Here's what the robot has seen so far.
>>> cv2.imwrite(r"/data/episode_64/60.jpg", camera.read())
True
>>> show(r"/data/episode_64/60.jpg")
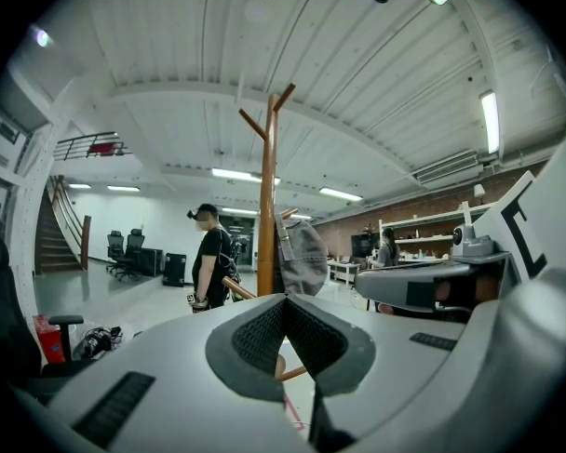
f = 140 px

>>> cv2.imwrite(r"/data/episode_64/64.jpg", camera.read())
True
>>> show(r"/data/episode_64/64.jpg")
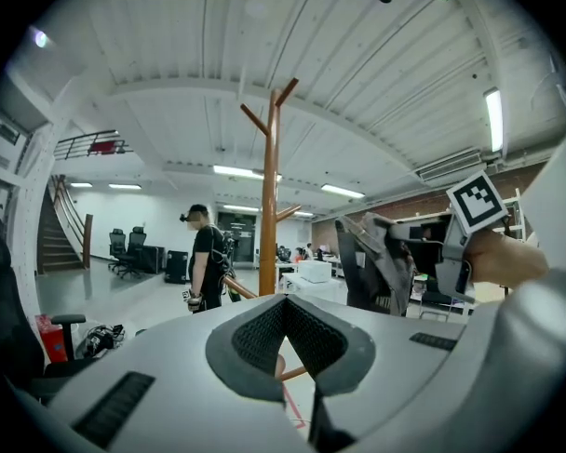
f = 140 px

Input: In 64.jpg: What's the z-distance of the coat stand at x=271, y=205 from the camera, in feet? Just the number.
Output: 0.9
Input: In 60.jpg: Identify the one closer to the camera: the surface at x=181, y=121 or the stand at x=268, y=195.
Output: stand at x=268, y=195
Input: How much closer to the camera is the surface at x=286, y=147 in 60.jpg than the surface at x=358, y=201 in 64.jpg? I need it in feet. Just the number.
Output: 6.6
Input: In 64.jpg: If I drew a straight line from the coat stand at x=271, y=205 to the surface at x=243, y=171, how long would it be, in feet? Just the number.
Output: 7.4
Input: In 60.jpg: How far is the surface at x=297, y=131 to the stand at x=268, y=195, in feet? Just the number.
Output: 6.5
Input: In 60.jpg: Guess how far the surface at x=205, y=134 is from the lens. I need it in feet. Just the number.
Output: 5.8
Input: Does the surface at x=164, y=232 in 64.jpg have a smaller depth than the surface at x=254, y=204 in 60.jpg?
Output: Yes
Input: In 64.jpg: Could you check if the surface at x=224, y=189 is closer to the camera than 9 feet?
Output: No
